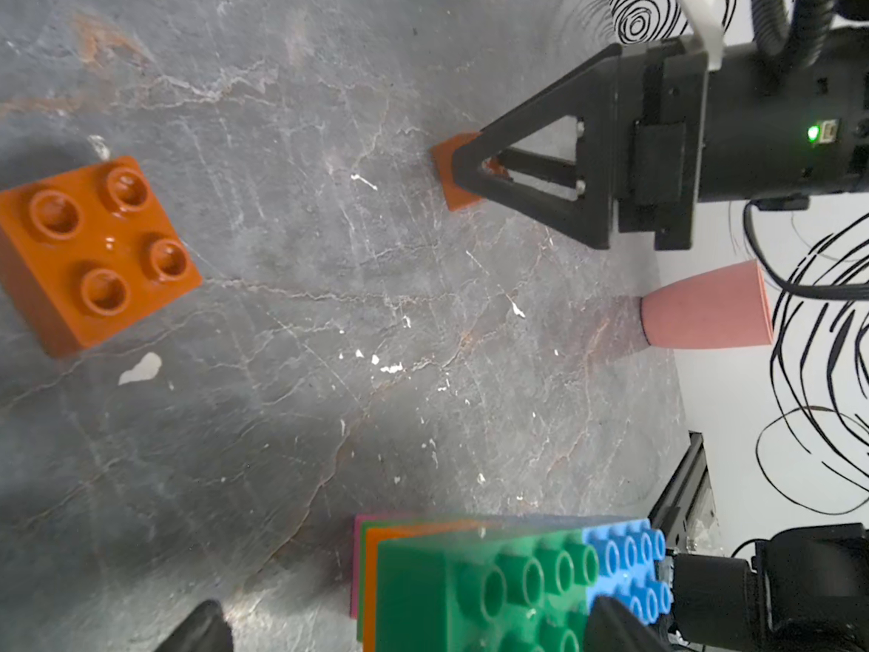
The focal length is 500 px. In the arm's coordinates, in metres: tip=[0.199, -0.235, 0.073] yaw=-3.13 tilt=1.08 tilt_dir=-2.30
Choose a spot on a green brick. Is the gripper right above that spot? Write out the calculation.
Green brick: pixel (475, 636)
Going straight down, the gripper lands at: (404, 614)
Gap right in the picture ≈ 0.010 m
Gap up in the picture ≈ -0.004 m
Picture right, in the arm's axes = (cos(yaw), sin(yaw)) = (cos(-3.13), sin(-3.13)) = (-1.000, -0.012)
Picture up, in the arm's axes = (-sin(yaw), cos(yaw)) = (0.012, -1.000)
Move = gap right × picture right + gap up × picture up = 0.010 × (-1.000, -0.012) + (-0.004) × (0.012, -1.000) = (-0.010, 0.004) m
Target = tip + move = (0.199, -0.235) + (-0.010, 0.004) = (0.189, -0.231) m
Distance to move = √((-0.010)² + 0.004²) = 0.011 m
Lined up (within 0.02 m)? 0.011 < 0.02, so yes
